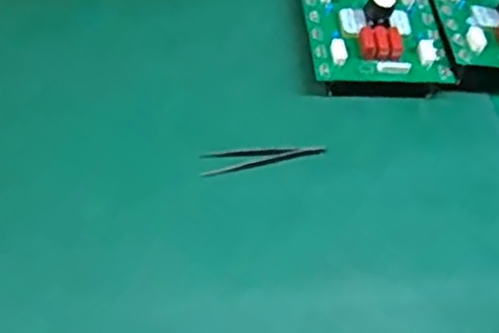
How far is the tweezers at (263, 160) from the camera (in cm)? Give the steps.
Edges: (211, 169), (324, 152)
True span parallel to the image plane: about 9.9 cm
Apparent span = sqrt((324 - 211)^2 + (169 - 152)^2) = 114 px
Focal length: about 640 px
Distance = focal length * true span / apparent span = 640 * 9.9 / 114 = 55.6 cm
